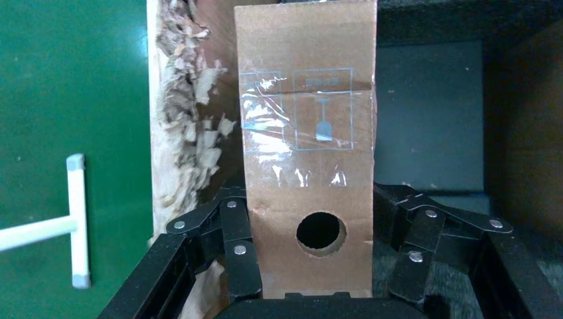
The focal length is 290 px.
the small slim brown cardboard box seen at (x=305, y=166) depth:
12.0 cm.
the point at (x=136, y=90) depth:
35.7 cm.
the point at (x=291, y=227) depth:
12.5 cm.
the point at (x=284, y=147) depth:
12.0 cm.
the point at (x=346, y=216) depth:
12.3 cm.
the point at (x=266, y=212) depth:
12.4 cm.
